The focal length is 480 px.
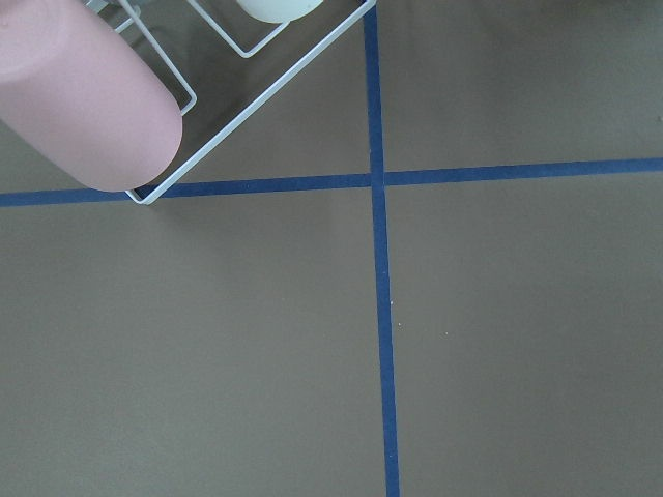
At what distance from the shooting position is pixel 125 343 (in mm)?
357

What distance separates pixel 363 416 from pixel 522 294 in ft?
0.483

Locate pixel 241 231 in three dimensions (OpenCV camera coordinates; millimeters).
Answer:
(-66, -15, 353)

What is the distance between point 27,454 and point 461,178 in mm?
384

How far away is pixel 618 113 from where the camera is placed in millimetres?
345

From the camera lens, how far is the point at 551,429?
35.4cm

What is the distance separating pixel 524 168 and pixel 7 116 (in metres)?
0.314

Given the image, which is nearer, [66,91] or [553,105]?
[66,91]

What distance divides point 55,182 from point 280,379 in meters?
0.220

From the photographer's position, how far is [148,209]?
1.161ft

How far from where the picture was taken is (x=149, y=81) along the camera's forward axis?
26.3 centimetres

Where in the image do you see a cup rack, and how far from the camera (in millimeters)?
(259,101), 349 millimeters

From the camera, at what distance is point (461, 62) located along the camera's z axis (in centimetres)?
34.6

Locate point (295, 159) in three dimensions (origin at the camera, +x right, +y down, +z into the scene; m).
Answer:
(-0.026, -0.067, 0.350)

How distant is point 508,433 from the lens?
0.355m

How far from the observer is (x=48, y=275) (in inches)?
14.03
